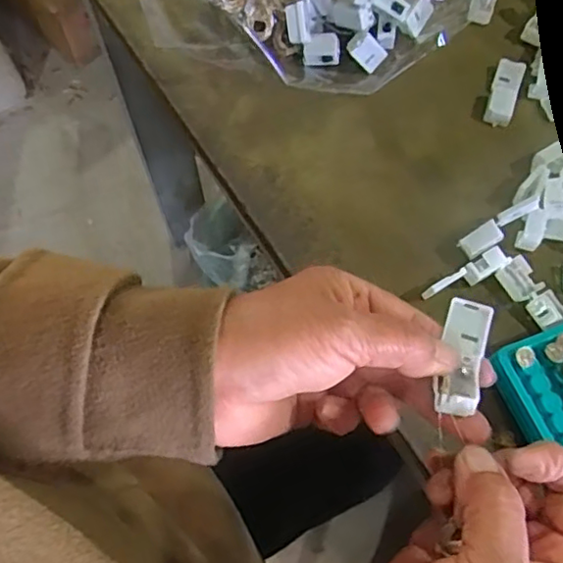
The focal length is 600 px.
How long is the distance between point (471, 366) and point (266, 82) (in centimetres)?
26.8

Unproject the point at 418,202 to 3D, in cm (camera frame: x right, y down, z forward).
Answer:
(9.2, -5.3, 40.7)

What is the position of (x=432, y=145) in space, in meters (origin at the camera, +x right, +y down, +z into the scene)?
(0.107, -0.096, 0.428)

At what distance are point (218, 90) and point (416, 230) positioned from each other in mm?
176

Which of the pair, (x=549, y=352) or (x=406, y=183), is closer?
(x=549, y=352)

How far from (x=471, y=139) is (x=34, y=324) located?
32.3cm

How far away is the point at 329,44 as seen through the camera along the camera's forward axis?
17.11 inches

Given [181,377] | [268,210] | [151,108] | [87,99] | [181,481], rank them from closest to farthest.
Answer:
[181,377] → [268,210] → [181,481] → [151,108] → [87,99]

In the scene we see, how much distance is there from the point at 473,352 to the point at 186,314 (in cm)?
12.9

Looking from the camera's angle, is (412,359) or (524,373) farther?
(524,373)

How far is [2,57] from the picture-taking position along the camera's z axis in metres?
1.156

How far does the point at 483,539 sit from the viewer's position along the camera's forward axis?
0.710 feet

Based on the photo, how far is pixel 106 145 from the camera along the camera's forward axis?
1.271 metres

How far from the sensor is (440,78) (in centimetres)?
45.1

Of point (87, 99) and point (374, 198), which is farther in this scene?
point (87, 99)

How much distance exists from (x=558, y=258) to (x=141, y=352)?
0.282 metres

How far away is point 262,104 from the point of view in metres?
0.433

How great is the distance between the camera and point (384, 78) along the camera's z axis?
0.440 metres

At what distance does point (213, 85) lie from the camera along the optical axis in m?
0.440

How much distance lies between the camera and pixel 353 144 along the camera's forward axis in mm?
423

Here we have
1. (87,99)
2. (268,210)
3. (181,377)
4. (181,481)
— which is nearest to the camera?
(181,377)

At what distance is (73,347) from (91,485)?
0.477 ft

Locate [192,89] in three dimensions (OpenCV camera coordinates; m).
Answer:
(-0.065, -0.140, 0.441)
